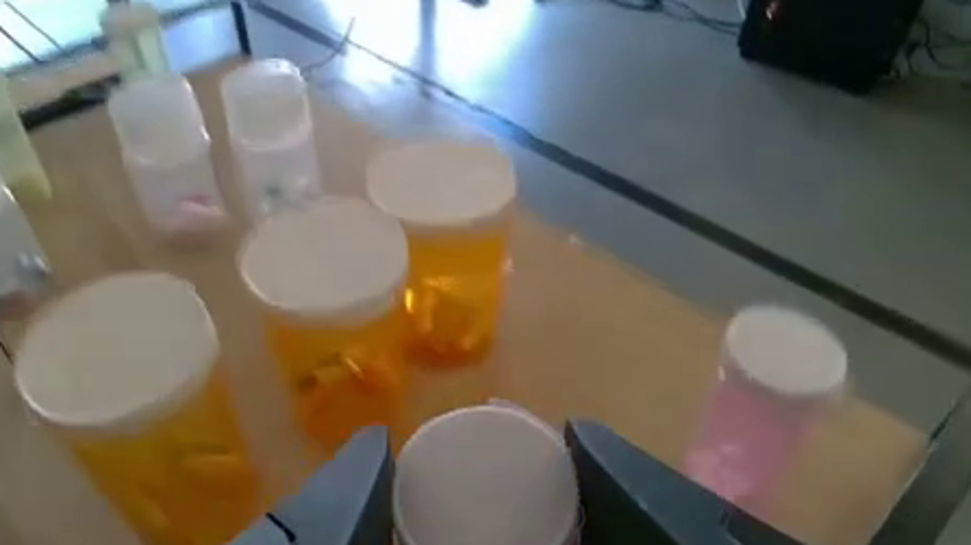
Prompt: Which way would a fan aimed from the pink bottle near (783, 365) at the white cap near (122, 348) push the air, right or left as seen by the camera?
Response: Left

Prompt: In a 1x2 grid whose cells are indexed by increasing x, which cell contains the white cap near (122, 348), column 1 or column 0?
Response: Column 0

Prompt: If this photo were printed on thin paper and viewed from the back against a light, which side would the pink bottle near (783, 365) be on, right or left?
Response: Left

